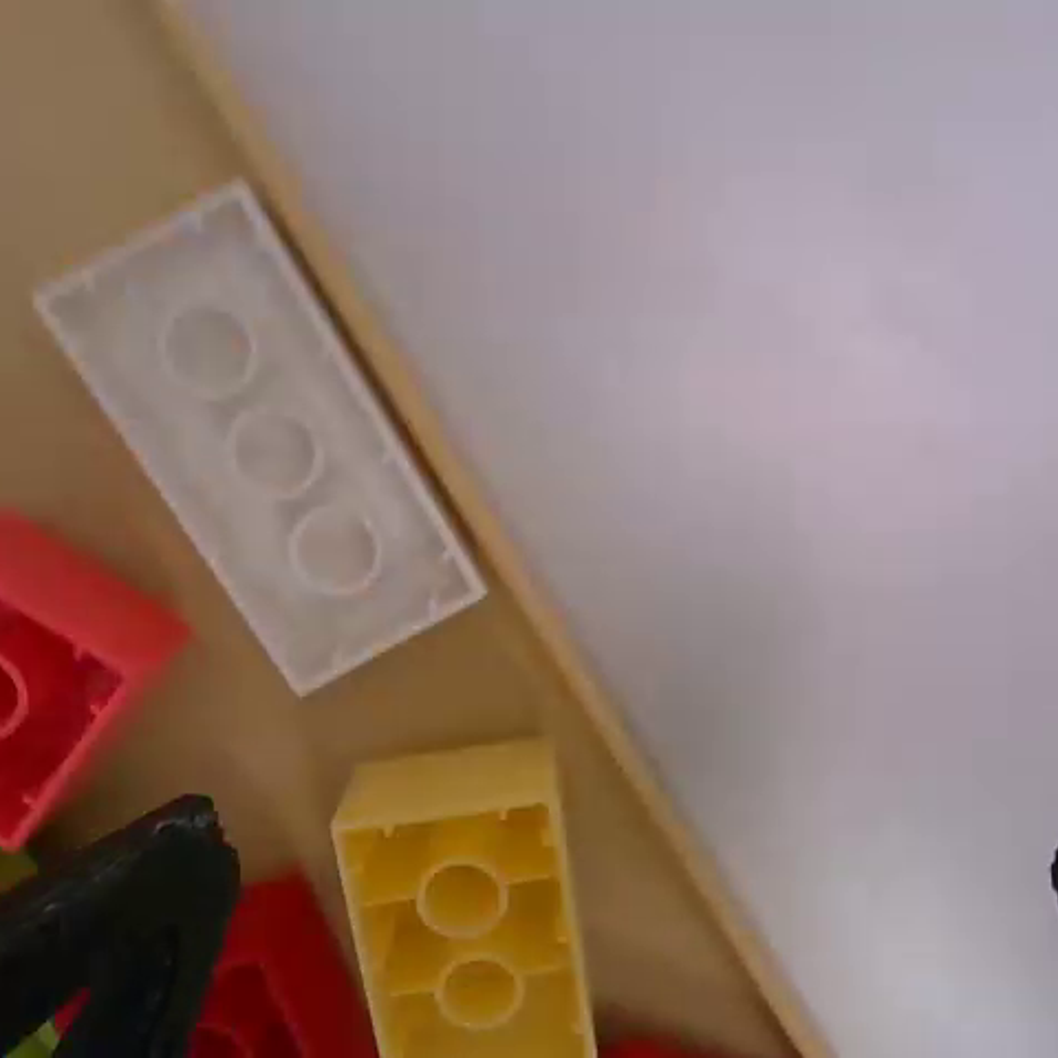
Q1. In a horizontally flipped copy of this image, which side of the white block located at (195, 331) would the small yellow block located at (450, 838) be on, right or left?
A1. left

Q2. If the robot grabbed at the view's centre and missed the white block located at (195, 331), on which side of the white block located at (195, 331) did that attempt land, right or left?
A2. right

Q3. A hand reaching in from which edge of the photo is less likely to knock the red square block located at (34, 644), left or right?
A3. right

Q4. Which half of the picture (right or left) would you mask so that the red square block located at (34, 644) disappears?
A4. left

